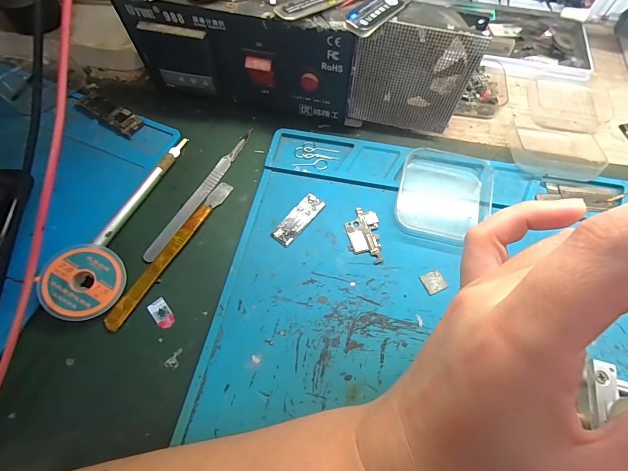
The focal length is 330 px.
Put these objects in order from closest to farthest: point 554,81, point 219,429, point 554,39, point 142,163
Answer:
point 219,429 → point 142,163 → point 554,81 → point 554,39

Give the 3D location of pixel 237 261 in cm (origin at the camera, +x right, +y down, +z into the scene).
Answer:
(-5.0, 1.7, 21.8)

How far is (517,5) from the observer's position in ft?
1.077

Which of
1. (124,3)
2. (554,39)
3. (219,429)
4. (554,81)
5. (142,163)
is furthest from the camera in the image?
(554,39)

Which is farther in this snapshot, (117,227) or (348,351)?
(117,227)

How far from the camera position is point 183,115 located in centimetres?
27.5

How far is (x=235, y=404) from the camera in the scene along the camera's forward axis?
0.602 ft

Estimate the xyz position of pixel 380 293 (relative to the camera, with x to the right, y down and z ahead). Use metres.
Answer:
(0.043, 0.038, 0.210)

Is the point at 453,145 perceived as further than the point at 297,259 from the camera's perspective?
Yes

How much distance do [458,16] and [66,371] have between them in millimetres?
320

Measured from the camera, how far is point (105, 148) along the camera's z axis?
0.836 feet

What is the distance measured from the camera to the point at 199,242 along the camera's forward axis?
22.7 centimetres

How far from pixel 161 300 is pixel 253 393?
0.083m

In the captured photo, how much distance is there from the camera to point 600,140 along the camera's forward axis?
26.9 cm

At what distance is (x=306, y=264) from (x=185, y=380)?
0.098 metres

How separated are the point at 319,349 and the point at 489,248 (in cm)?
11.0

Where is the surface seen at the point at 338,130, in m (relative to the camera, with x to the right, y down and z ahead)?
(0.021, -0.089, 0.272)

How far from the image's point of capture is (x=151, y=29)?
0.216 meters

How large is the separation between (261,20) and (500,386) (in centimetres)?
22.5

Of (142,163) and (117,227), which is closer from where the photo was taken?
(117,227)

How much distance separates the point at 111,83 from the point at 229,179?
14.9cm

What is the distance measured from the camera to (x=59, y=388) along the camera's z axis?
0.192 m

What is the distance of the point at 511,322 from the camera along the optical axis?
9.2 centimetres
